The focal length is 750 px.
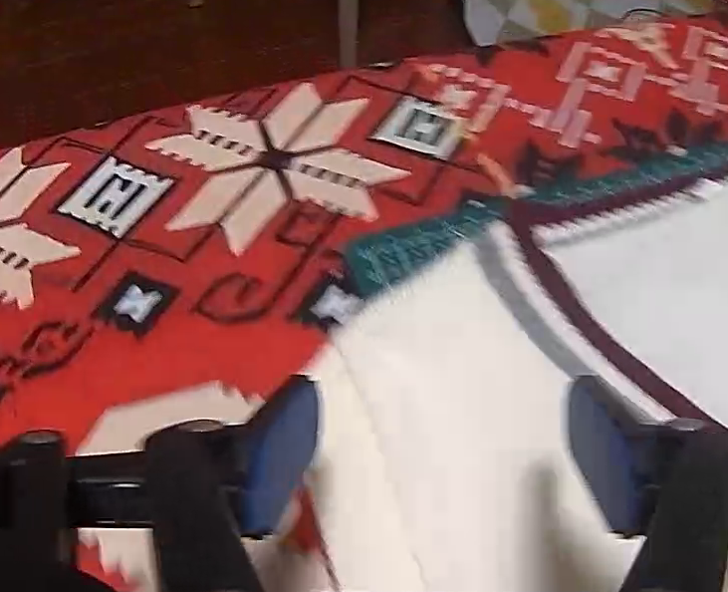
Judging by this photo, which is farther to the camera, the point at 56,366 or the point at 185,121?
the point at 185,121

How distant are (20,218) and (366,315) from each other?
14.3 centimetres

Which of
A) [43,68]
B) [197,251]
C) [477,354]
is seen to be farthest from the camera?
[43,68]

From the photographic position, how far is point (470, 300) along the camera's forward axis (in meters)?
0.237

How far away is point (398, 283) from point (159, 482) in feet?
0.564

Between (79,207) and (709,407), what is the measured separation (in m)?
0.236

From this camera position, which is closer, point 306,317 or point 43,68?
point 306,317

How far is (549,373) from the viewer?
22.3cm

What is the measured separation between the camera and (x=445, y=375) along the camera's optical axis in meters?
0.222

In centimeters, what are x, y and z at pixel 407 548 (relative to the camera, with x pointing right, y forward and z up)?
(1.1, 19.1, -6.8)

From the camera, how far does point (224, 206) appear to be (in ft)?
0.897

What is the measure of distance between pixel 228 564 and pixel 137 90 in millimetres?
1138

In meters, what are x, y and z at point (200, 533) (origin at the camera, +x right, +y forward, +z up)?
(-0.018, 0.078, -0.026)

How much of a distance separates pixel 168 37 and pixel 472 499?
1.155 meters

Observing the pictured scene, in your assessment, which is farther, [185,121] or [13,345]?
[185,121]

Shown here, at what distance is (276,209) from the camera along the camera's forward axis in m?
0.274

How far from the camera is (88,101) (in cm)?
108.3

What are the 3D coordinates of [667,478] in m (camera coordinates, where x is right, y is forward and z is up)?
(0.037, 0.085, -0.024)

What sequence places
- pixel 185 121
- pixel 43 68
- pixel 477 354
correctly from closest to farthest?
pixel 477 354 < pixel 185 121 < pixel 43 68

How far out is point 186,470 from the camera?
0.092 meters

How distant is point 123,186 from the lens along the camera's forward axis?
277 mm

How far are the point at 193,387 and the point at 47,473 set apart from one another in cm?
14.1

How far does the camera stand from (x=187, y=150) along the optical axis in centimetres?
28.9
